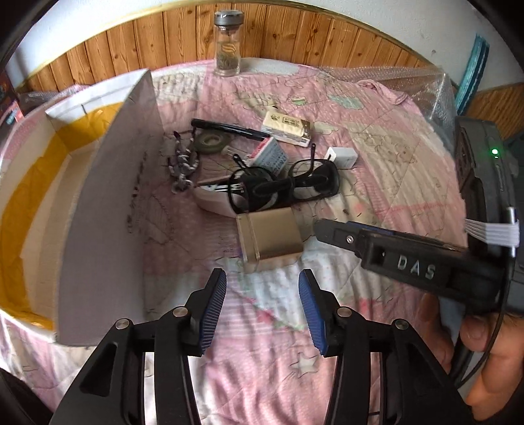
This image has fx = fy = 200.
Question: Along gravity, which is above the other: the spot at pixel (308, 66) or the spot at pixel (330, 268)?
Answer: spot at pixel (308, 66)

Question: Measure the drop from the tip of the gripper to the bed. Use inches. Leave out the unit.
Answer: 2.7

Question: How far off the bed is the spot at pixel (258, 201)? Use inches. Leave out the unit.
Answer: 1.1

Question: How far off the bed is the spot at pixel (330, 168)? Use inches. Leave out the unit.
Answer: 1.2

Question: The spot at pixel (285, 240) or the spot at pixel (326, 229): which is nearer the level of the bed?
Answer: spot at pixel (285, 240)

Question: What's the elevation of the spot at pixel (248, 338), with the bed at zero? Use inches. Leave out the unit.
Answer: 0.0

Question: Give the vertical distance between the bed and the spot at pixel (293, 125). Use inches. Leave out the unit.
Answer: 1.0

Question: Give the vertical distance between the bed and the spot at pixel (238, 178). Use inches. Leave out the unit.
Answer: 1.3

